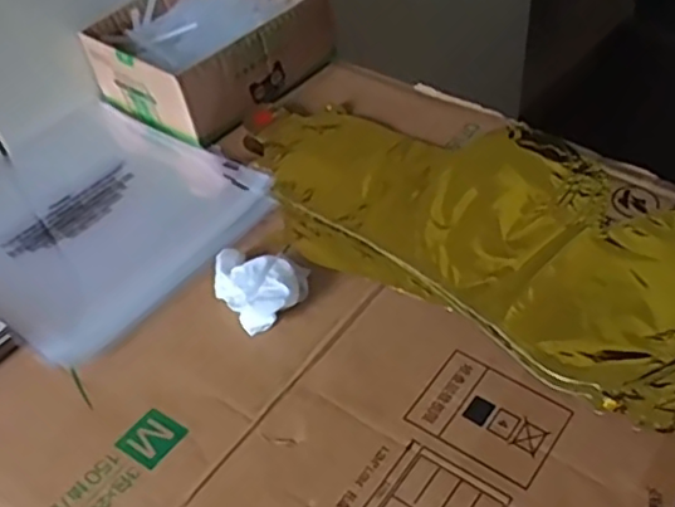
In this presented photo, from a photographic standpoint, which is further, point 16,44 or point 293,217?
point 16,44

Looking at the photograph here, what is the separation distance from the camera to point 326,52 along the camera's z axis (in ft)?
2.42

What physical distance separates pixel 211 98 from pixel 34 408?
0.30m

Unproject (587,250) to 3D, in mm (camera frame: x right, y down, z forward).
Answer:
(190, -2, 544)

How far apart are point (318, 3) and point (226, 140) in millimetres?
151

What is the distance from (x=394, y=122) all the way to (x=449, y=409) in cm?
30.9

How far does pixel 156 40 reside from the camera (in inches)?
27.16

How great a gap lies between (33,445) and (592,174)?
468mm

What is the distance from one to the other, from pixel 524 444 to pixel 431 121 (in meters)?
0.34

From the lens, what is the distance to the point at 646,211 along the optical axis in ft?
1.90

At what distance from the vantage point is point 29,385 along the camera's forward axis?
1.686 ft

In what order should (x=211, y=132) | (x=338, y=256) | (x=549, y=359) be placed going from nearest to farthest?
(x=549, y=359)
(x=338, y=256)
(x=211, y=132)

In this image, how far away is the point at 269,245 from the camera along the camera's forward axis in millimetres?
596

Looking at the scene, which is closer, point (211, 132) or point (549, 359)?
point (549, 359)

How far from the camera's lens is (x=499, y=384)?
1.570 feet

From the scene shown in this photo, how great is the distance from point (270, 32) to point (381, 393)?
35.5 centimetres

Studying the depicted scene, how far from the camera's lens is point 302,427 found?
469mm

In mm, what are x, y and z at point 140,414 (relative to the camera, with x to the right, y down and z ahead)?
(-126, 106, 490)

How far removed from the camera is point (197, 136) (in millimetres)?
670

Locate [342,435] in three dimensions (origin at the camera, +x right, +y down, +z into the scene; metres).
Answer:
(0.004, 0.116, 0.463)

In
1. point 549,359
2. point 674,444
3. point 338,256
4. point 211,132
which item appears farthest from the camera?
point 211,132

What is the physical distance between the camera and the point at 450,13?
4.170 feet

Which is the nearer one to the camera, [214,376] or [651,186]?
[214,376]
